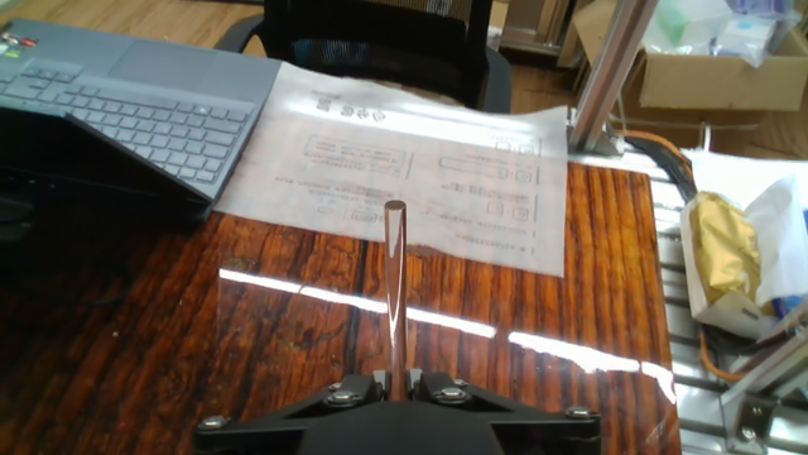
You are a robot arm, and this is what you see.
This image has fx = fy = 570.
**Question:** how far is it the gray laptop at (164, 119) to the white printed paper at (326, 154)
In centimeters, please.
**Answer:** 17.6 cm.

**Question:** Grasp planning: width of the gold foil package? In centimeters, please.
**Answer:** 5.7 cm.

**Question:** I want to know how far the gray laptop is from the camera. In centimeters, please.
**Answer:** 61.3 cm.

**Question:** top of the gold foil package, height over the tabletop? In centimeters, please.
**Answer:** 6.3 cm.

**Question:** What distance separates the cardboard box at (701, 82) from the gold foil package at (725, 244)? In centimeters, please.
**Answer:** 118.4 cm.

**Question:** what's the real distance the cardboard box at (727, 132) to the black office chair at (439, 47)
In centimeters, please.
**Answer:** 97.5 cm.

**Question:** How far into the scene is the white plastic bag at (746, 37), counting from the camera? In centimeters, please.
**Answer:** 150.2 cm.

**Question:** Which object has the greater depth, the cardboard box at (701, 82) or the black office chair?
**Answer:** The cardboard box.

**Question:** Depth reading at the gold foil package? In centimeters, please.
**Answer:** 49.9 cm.

